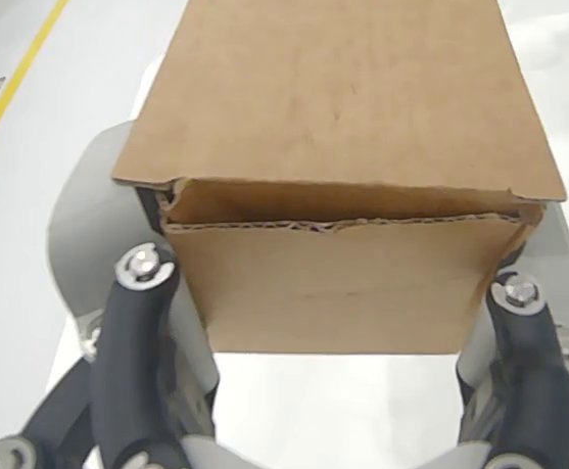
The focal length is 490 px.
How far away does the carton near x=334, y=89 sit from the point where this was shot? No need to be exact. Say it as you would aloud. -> ten centimetres
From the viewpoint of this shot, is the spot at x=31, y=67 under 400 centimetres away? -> yes
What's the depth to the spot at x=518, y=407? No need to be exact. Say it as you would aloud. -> seven centimetres
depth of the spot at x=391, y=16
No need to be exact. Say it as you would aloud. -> twelve centimetres
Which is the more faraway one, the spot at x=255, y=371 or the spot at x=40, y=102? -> the spot at x=40, y=102
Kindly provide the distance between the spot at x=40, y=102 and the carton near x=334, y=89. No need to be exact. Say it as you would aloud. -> two hundred thirty-six centimetres
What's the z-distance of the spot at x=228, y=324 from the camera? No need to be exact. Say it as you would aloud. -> thirteen centimetres
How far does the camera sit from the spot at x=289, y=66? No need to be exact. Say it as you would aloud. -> eleven centimetres
